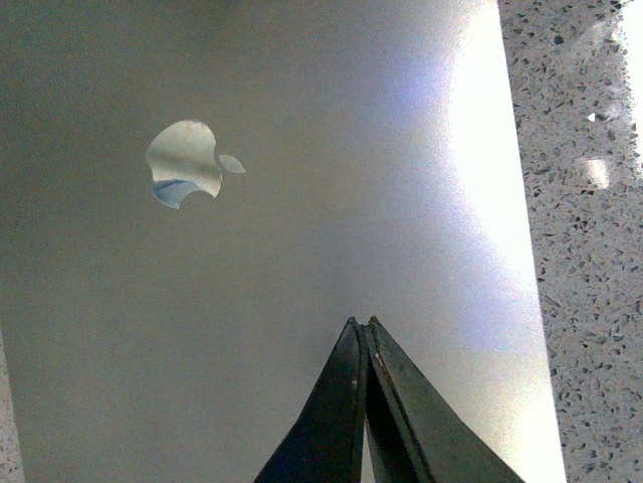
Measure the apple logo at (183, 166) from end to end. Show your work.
Actual size ≈ 2.7 cm
Edge pixels: (175, 123), (189, 193)
Size in the image = √((189 − 175)² + (193 − 123)²) = 71 px
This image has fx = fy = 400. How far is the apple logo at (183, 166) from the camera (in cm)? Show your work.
Distance from the camera = focal length × actual size ÷ size in the image = 400 × 2.7 ÷ 71 = 15.2 cm
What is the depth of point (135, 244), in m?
0.16
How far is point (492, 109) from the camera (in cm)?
11.7
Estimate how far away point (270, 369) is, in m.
0.14
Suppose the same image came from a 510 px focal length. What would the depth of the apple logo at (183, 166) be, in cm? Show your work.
Distance from the camera = focal length × actual size ÷ size in the image = 510 × 2.7 ÷ 71 = 19.4 cm
